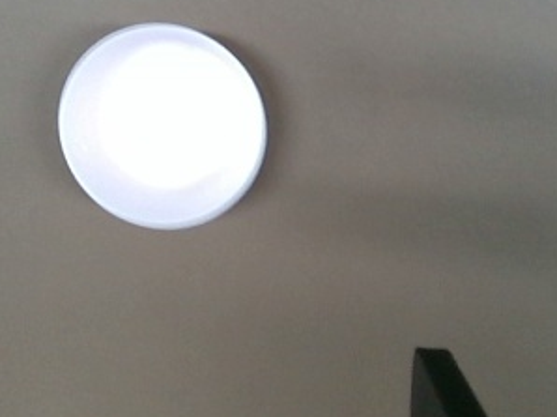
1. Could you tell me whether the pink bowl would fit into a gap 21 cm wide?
yes
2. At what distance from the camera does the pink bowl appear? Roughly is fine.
45 cm
